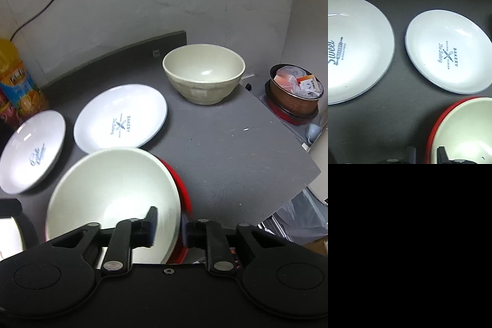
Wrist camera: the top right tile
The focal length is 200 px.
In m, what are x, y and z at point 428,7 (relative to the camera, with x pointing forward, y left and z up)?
(0.409, -0.035, 0.156)

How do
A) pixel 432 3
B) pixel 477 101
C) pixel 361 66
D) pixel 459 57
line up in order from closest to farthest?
pixel 477 101, pixel 361 66, pixel 459 57, pixel 432 3

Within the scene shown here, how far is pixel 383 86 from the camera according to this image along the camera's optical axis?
30.6 centimetres

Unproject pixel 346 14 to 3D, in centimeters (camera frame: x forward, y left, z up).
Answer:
(32.4, 10.7, 11.5)

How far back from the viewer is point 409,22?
37.6 centimetres

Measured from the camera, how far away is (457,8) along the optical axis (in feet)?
1.416

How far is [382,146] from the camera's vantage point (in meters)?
0.266

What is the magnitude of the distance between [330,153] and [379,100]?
103 mm

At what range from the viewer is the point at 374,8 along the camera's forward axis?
32.1cm

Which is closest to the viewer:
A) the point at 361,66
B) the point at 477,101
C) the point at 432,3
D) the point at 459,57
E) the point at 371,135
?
the point at 477,101

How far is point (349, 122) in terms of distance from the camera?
0.886 ft

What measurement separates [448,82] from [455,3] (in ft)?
0.710

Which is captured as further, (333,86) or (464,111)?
(333,86)

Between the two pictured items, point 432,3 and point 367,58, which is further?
point 432,3

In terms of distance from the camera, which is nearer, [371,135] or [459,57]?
[371,135]

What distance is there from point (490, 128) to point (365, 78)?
7.25 inches

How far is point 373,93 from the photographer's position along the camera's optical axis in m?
0.297

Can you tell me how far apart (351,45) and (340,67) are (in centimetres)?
4.4

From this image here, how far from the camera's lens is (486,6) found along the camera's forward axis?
472mm

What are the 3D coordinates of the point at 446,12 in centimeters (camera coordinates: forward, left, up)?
(37.1, -6.7, 13.2)

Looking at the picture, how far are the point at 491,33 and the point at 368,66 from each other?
11.31 inches

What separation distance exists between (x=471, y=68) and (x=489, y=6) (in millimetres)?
229

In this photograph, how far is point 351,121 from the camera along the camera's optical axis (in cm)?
27.2
